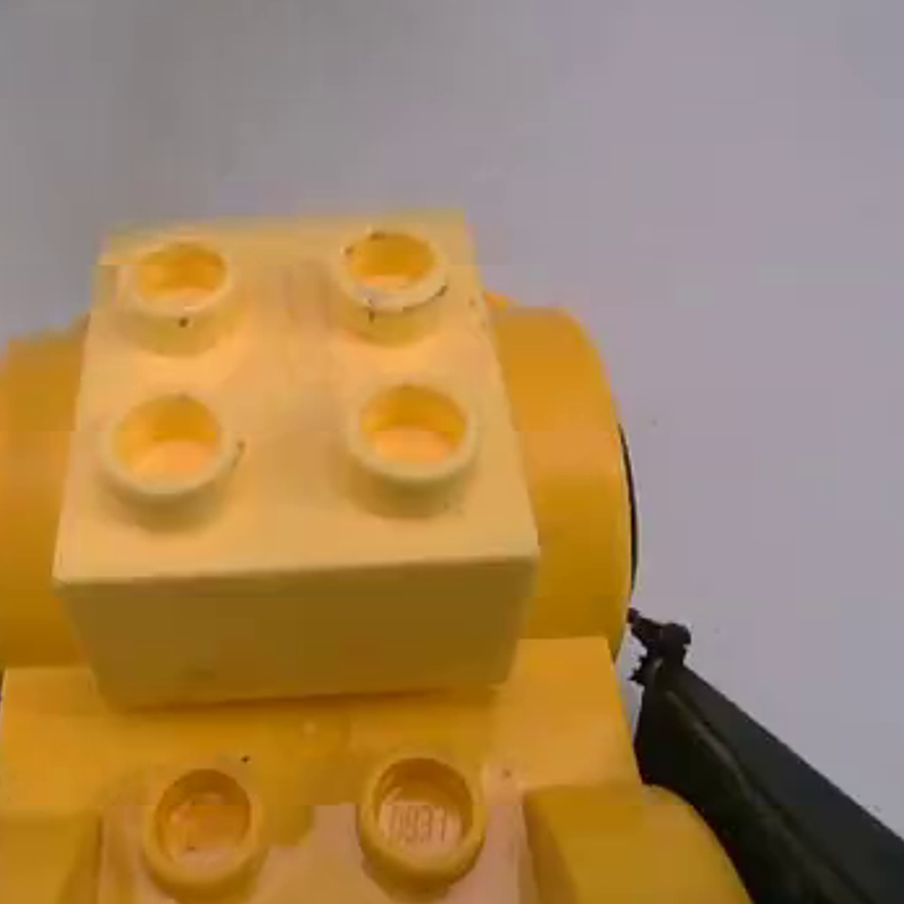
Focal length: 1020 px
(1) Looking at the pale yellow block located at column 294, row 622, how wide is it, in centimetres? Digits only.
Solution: 3.1
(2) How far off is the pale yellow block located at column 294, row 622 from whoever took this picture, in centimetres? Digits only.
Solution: 6.9
